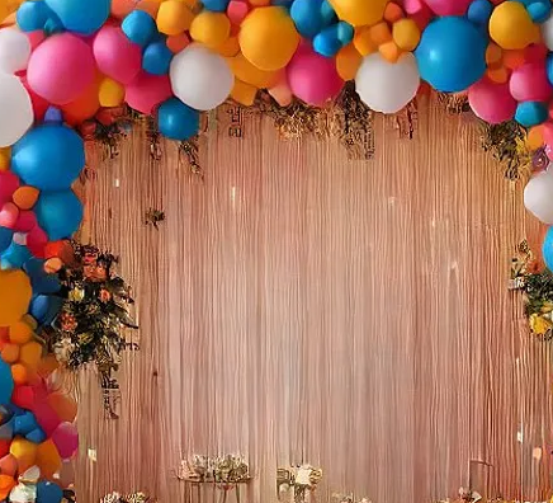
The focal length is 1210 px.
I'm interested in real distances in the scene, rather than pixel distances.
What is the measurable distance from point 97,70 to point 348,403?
2.19m

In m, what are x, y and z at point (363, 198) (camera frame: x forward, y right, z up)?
(5.78, 0.41, 0.25)

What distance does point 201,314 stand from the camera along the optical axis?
5803 millimetres

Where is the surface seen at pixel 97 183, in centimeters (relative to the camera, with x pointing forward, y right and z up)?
(579, -85, 32)

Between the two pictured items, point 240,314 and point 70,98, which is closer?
point 70,98

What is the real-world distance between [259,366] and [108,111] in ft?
5.61

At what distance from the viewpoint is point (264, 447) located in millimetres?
5707

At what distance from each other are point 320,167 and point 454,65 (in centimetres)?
166

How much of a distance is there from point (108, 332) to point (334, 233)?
1.17 m

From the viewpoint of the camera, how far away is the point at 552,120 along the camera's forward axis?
440cm

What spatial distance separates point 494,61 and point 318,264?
1732 mm

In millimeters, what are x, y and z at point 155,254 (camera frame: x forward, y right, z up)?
(5807, -577, -16)

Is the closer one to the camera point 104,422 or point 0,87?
point 0,87

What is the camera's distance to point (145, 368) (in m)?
5.80

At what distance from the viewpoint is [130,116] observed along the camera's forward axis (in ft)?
16.6

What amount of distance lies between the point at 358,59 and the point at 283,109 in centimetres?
135

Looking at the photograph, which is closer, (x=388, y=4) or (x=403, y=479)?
(x=388, y=4)

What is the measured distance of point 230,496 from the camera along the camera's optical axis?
18.8ft

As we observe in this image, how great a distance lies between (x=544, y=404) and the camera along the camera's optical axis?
5672 mm

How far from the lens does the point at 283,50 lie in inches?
167

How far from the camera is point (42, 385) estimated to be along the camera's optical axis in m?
4.53
